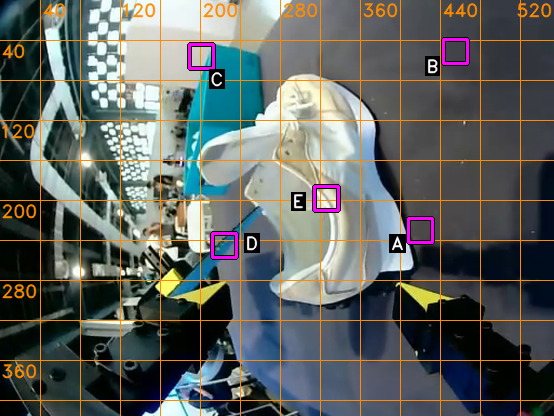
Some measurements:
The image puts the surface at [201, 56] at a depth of 4.440 m.
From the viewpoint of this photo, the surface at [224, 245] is 0.184 m away.
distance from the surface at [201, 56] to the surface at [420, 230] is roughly 5.991 m
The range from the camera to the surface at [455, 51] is 0.121 m.
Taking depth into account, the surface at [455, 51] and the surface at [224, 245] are 0.274 m apart.
